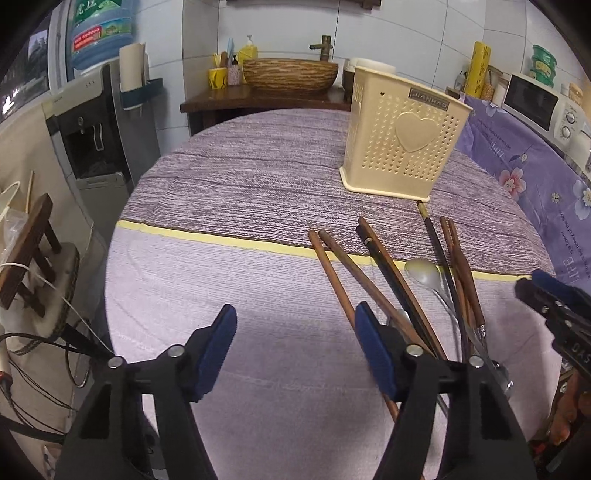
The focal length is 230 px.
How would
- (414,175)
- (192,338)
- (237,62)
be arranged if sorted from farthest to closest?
1. (237,62)
2. (414,175)
3. (192,338)

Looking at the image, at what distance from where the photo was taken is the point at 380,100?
0.601 feet

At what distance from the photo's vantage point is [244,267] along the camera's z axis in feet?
0.62

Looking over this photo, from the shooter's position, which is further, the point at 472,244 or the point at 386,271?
the point at 472,244

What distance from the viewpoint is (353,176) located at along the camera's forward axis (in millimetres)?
264

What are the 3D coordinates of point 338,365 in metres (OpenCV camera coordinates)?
(0.030, 0.082, 0.141)

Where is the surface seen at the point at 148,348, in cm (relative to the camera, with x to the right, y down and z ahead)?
(-11.2, 7.6, 13.3)

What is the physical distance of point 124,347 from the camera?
0.421 ft

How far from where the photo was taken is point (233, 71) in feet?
2.53

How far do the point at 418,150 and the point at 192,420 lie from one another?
299 mm

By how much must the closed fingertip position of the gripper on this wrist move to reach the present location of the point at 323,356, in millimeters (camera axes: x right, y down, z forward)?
(19, 41, 14)

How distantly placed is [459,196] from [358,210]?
214 mm

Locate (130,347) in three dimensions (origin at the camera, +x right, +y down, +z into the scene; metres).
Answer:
(-0.130, 0.078, 0.130)

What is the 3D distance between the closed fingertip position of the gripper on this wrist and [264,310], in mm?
44

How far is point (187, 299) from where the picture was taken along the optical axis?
0.541 ft

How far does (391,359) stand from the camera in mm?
71

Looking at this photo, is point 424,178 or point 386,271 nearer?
point 386,271

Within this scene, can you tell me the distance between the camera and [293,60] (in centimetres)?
56.3

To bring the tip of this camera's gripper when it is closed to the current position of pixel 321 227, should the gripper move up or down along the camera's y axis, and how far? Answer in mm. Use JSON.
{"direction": "up", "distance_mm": 56}

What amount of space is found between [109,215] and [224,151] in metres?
0.78

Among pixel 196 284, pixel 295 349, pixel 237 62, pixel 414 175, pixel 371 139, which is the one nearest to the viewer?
pixel 295 349

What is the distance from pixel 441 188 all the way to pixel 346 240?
23.5 centimetres

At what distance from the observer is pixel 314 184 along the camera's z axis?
0.907ft

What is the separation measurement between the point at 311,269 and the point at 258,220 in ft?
0.25

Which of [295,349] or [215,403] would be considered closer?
[215,403]

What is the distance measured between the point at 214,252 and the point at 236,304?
0.186 ft

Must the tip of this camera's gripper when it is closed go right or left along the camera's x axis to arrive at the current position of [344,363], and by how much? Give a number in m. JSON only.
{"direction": "right", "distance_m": 0.034}
